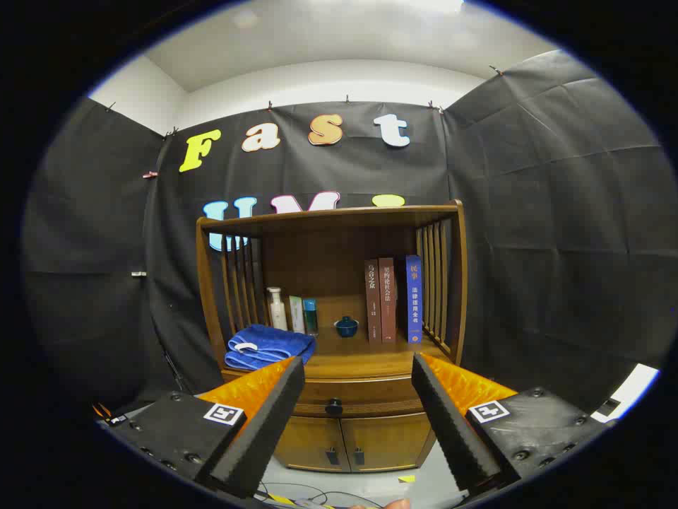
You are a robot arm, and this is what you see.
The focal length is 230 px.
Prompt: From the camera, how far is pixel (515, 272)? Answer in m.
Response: 0.728 metres

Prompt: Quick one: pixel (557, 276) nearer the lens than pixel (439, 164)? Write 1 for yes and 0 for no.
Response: 1

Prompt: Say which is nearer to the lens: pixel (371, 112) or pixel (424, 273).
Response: pixel (424, 273)

